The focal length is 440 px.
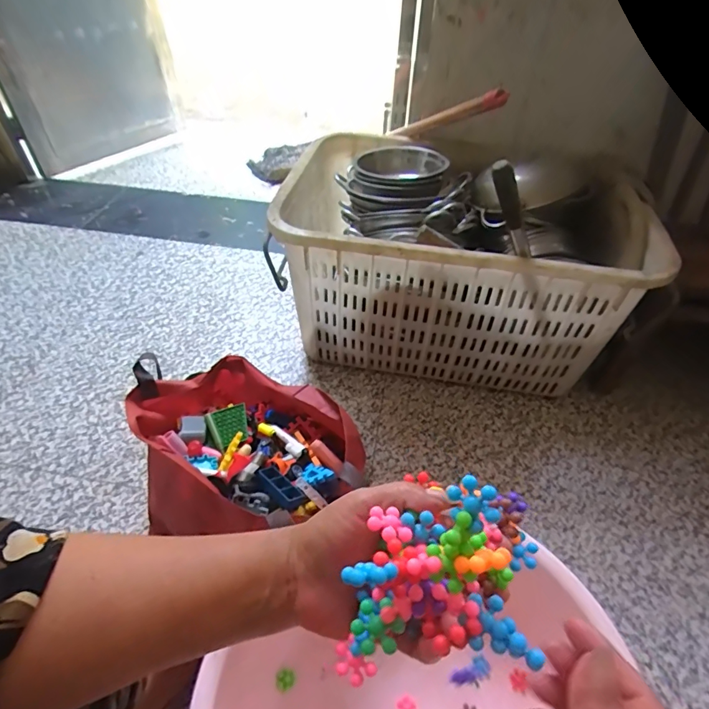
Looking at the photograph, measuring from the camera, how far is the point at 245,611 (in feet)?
0.847

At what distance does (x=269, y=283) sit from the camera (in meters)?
1.271

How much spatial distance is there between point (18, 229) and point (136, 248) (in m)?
0.491

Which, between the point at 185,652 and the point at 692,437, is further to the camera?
the point at 692,437

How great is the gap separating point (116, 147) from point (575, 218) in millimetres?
1906

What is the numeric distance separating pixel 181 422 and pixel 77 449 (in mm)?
357

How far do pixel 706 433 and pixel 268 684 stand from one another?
0.978m

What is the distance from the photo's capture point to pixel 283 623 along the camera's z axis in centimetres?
26.4

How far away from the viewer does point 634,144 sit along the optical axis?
1.021m

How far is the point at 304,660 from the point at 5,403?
846mm

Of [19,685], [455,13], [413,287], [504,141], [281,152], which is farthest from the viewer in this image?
[281,152]

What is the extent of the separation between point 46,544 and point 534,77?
117.7 centimetres

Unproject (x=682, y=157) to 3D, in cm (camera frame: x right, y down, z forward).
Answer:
(66.0, -39.6, 88.8)

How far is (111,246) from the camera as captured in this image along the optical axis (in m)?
1.429

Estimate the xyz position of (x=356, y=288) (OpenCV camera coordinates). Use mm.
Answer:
(4, -124, 827)

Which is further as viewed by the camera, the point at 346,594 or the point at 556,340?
the point at 556,340

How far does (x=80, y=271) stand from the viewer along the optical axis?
4.318ft

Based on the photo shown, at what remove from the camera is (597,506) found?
0.825 metres

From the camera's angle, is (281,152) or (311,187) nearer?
(311,187)

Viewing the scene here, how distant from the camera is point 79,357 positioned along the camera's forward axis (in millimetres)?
1068

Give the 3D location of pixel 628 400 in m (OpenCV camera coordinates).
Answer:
(0.623, 0.104, 1.004)

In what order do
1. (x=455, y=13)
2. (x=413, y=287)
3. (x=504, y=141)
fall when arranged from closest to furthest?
(x=413, y=287) → (x=455, y=13) → (x=504, y=141)

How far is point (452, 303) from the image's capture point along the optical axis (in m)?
0.807
